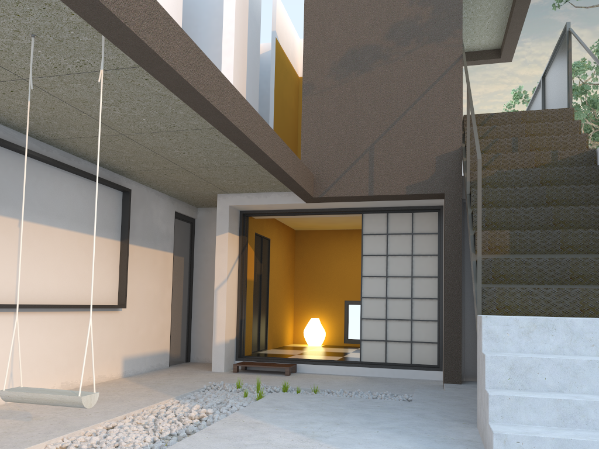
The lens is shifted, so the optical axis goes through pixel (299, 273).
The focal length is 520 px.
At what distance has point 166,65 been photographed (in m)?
2.64

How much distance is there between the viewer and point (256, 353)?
7.25m

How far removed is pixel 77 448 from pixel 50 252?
213cm

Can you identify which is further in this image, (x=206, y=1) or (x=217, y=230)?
(x=206, y=1)

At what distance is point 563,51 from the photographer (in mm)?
5977

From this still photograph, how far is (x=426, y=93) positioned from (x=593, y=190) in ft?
6.89

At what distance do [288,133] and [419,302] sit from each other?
4.24 meters

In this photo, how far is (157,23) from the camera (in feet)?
8.26

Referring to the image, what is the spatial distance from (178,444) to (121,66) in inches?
85.3

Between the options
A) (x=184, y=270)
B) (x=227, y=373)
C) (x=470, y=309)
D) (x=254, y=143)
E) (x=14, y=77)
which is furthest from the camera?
(x=184, y=270)

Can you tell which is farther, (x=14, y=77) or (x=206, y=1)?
(x=206, y=1)

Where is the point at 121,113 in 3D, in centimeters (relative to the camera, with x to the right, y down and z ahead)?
(-128, -116, 372)

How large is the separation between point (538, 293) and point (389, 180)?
2581mm

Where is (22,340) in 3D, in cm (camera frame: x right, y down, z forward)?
(-228, 55, 425)

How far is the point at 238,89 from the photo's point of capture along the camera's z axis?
667cm

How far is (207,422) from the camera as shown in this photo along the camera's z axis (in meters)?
3.73

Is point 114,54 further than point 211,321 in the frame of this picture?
No

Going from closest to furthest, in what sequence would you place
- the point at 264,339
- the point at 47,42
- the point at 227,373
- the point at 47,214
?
the point at 47,42 < the point at 47,214 < the point at 227,373 < the point at 264,339

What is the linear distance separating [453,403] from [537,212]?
1663 millimetres

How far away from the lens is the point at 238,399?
4.61 metres

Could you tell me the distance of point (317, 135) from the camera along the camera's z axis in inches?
229

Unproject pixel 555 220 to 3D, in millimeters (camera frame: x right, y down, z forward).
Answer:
(1995, -410, 4026)

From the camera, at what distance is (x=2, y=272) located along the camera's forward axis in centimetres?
402
